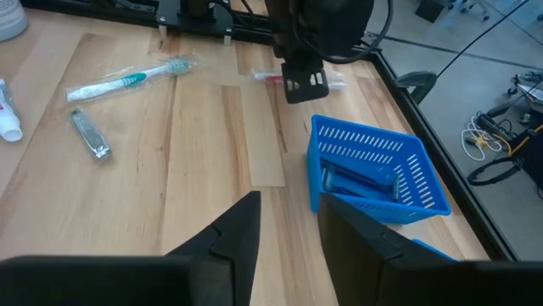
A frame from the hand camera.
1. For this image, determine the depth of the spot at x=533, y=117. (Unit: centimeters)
~229.3 centimeters
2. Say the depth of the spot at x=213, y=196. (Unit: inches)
~11.6 inches
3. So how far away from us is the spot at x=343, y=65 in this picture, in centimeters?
~53.9 centimeters
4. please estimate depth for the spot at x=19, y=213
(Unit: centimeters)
~23.7 centimeters
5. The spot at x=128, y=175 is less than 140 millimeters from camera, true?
no
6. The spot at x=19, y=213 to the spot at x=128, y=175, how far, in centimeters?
~9.1 centimeters
